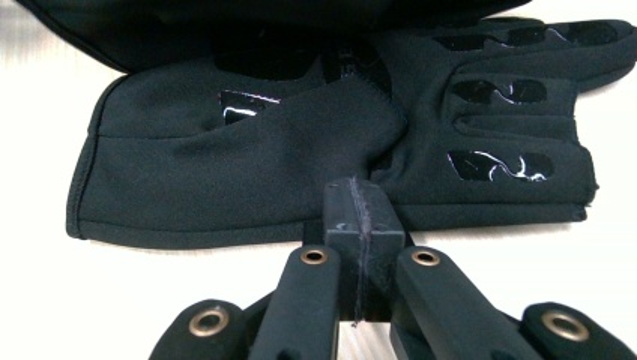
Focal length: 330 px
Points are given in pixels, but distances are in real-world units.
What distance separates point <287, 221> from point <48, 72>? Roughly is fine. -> ~19 cm
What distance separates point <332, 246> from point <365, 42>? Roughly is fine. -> ~13 cm
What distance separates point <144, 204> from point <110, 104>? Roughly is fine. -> ~7 cm
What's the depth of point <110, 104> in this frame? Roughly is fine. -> ~15 cm
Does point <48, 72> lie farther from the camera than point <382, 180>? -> yes
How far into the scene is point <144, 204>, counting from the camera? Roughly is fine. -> ~11 cm
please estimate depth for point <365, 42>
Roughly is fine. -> ~17 cm
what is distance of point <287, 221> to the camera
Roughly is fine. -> ~11 cm
